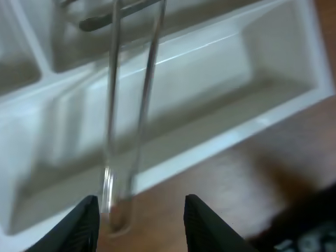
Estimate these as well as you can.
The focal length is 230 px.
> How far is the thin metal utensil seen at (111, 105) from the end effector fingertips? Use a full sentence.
Measured at the fingertips, my distance to the thin metal utensil seen at (111, 105) is 14.9 cm.
